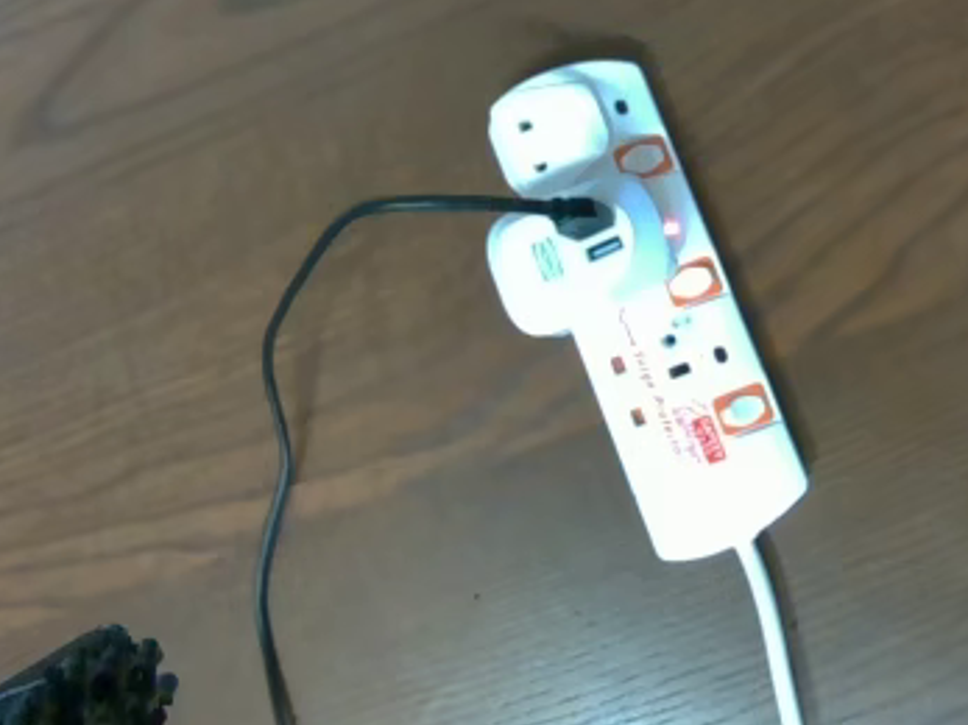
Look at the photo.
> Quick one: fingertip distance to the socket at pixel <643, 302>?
27 cm
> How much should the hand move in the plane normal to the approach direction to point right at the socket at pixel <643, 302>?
right 3 cm, down 7 cm
